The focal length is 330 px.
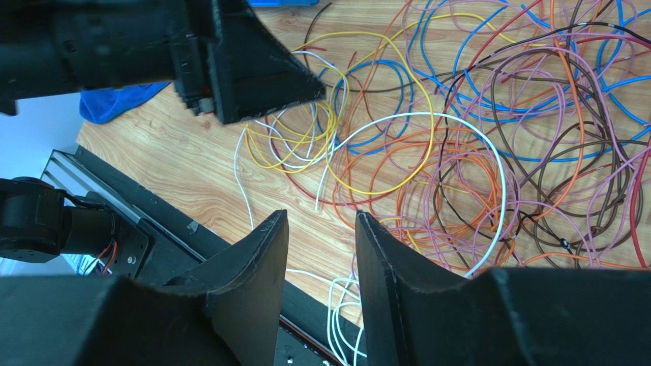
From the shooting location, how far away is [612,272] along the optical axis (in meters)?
0.035

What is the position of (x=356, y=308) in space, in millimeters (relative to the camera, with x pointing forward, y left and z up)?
(279, -30, -108)

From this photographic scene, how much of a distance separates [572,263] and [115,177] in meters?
0.604

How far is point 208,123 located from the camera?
434 mm

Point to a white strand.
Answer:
(443, 115)

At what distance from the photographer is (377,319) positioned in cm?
8.5

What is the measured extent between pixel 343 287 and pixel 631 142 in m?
0.229

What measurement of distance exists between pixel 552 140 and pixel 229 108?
22.7 centimetres

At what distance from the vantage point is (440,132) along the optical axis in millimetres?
276

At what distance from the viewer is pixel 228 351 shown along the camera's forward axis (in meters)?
0.064

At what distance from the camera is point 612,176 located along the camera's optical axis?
0.581 ft

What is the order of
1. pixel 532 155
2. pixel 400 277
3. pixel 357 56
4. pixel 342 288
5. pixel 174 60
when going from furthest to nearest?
pixel 357 56
pixel 342 288
pixel 532 155
pixel 174 60
pixel 400 277

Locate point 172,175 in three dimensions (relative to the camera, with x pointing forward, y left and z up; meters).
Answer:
(0.446, 0.203, 0.009)

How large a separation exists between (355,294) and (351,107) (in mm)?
178

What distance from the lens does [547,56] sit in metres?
0.248

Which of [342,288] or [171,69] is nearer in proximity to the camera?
[171,69]

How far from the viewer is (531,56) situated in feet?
0.837

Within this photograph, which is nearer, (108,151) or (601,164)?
(601,164)
